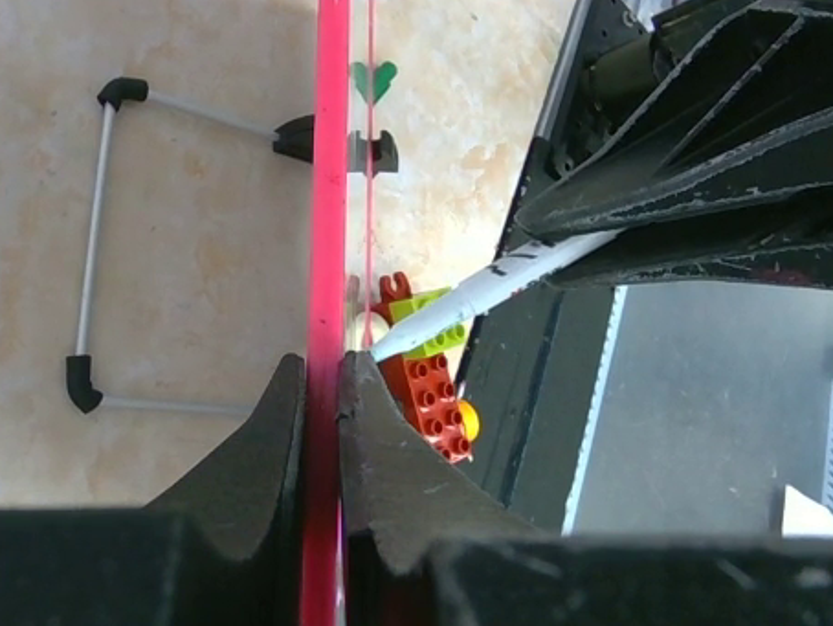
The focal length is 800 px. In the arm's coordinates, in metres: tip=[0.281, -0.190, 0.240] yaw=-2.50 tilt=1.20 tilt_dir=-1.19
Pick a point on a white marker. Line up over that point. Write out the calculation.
White marker: pixel (533, 261)
Going straight down, the gripper lands at: (24, 426)
Offset right in the picture ≈ 0.069 m
Offset up in the picture ≈ 0.034 m
Picture right, in the arm's axes = (cos(yaw), sin(yaw)) = (cos(-2.50), sin(-2.50)) = (-0.801, -0.598)
Picture up, in the arm's axes = (-sin(yaw), cos(yaw)) = (0.598, -0.801)
Move = offset right * picture right + offset up * picture up = 0.069 * (-0.801, -0.598) + 0.034 * (0.598, -0.801) = (-0.035, -0.068) m
New position = tip + move = (0.281, -0.190) + (-0.035, -0.068) = (0.246, -0.258) m
Distance to move = sqrt((-0.035)^2 + (-0.068)^2) = 0.076 m
Lined up before moving (within 0.02 m)? 0.076 >= 0.02, so no
